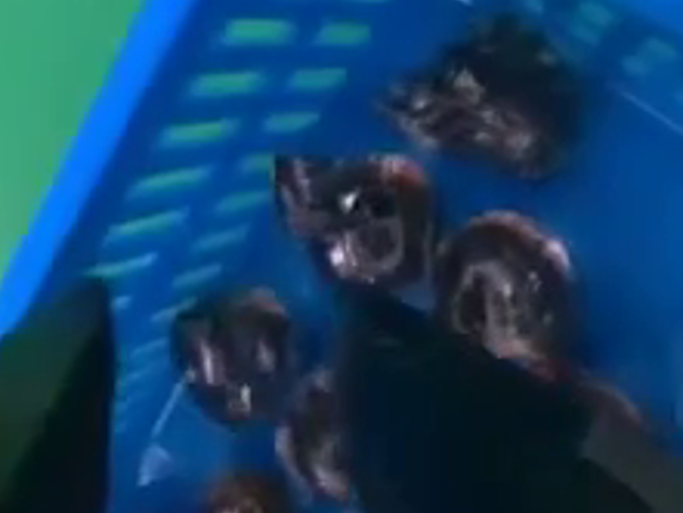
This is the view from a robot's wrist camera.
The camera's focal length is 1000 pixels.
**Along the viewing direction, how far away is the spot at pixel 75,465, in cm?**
8.2 cm, roughly.

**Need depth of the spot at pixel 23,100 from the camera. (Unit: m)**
Looks like 0.172 m.

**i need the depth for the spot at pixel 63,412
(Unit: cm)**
7.7 cm from the camera.

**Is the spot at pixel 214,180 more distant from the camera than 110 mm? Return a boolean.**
True

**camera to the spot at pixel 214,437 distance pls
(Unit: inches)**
The spot at pixel 214,437 sits about 6.5 in away.

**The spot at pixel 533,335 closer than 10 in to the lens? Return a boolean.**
True

